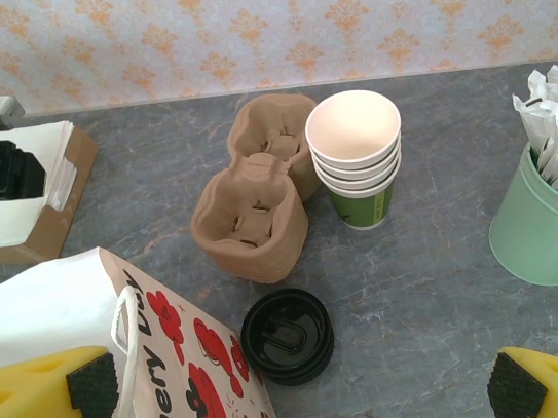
**Question:** Moving the pale green holder seen at (544, 238) horizontally to reach the brown pulp cup carrier seen at (257, 207): right or left?
**Answer:** left

**Question:** Which item is farther from the fingertips of the robot's gripper, the red-and-white paper bag seen at (206, 383) or the black cup lids seen at (288, 335)?
**Answer:** the black cup lids

**Question:** Tell me whether the brown pulp cup carrier seen at (257, 207) needs to go down or up in the image to reach the red-and-white paper bag seen at (206, 383).
**Answer:** down

**Question:** The brown pulp cup carrier seen at (257, 207) is the target. Does the red-and-white paper bag seen at (206, 383) need to go farther from the camera or closer to it to reach it? Answer with one word.
**Answer:** farther

**Question:** Toward the red-and-white paper bag seen at (206, 383) in the image: is the pale green holder seen at (544, 238) moved up or down?
**Answer:** down

